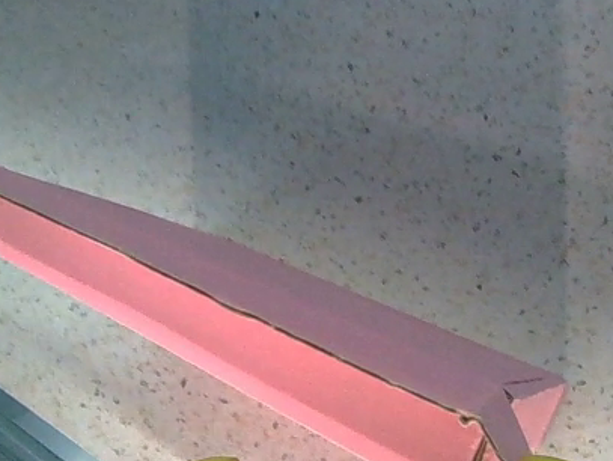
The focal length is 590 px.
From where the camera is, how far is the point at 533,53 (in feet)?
0.894

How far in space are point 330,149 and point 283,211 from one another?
0.041 meters

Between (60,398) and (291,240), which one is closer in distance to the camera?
(291,240)

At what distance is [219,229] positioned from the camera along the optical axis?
33.7 cm

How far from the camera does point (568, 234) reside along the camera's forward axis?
0.246m

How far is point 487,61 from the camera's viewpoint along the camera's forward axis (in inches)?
11.15

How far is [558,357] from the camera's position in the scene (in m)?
0.236

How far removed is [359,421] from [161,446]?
0.218m

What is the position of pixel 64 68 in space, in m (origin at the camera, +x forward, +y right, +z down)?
(0.435, -0.168, -0.112)

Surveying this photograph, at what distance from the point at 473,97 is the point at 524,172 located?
4.7 cm

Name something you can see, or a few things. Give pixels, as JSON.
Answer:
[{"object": "box", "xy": [262, 336]}]

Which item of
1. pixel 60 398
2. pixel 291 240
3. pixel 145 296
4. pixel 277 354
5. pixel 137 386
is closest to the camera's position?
pixel 277 354

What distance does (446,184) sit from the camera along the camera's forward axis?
0.913ft

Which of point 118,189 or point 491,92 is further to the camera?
point 118,189

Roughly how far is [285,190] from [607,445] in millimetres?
198

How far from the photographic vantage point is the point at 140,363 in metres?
0.342

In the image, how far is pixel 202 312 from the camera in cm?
16.5

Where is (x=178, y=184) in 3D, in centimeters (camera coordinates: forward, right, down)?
(35.9, -7.5, -2.7)
